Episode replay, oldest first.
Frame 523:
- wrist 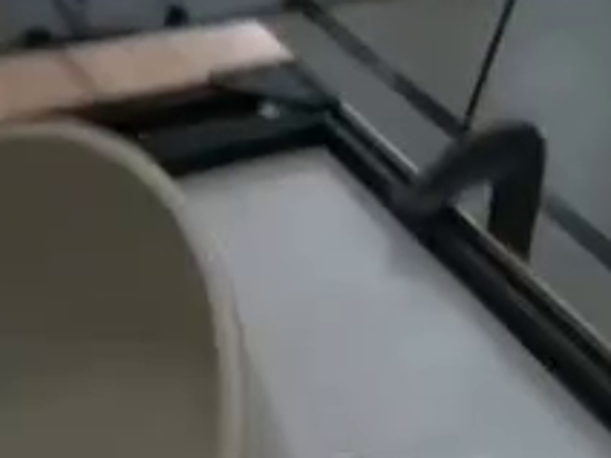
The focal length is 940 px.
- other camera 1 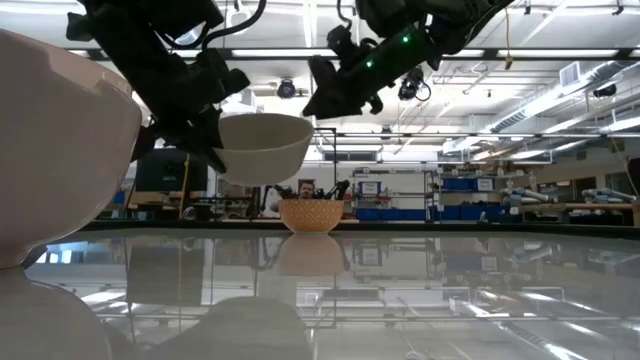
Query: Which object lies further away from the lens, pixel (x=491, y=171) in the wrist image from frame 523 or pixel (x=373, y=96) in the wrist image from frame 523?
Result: pixel (x=373, y=96) in the wrist image from frame 523
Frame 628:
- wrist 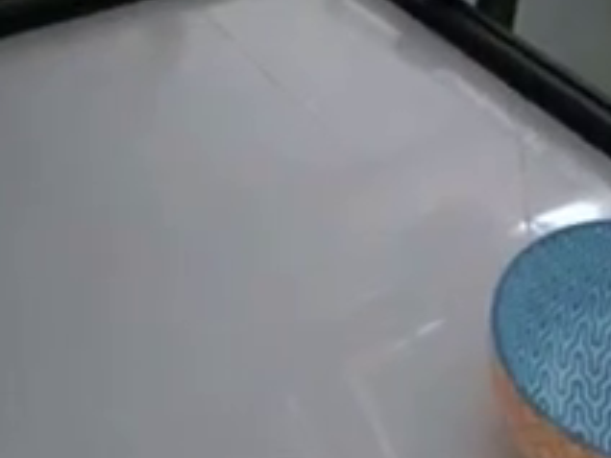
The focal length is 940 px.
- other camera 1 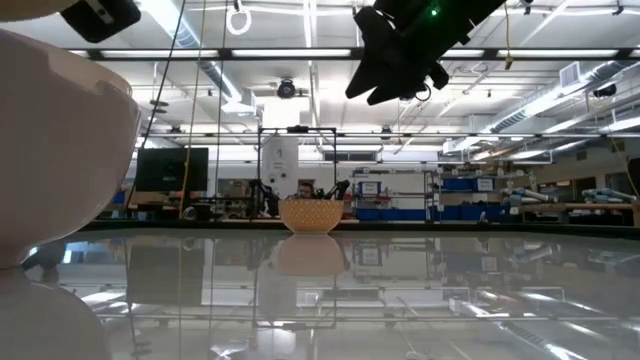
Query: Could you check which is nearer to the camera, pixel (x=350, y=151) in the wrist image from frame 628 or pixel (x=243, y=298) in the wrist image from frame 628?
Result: pixel (x=243, y=298) in the wrist image from frame 628
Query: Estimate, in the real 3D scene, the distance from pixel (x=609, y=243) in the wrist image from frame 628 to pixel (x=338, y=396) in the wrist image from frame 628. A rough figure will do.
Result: approximately 0.1 m
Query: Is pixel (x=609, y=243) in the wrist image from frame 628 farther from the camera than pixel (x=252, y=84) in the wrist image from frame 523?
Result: no
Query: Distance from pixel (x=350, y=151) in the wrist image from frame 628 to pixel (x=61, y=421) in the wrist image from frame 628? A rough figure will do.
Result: approximately 0.2 m
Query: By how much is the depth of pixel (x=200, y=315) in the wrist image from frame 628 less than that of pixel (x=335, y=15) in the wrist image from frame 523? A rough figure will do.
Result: 2.5 m
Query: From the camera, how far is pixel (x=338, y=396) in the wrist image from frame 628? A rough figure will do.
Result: approximately 0.4 m
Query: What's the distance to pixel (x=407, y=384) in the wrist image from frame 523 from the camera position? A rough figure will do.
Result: approximately 0.4 m
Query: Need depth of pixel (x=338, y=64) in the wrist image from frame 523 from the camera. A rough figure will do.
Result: approximately 2.7 m
